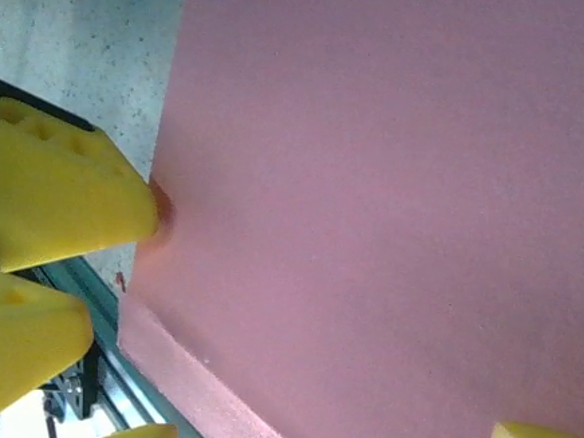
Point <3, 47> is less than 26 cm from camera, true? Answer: no
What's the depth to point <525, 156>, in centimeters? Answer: 9 cm
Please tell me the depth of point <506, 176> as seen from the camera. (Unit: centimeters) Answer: 9 cm
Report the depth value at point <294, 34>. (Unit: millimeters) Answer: 136 mm
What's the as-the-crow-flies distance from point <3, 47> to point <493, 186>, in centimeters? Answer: 48 cm
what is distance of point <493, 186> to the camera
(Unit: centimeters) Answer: 10 cm
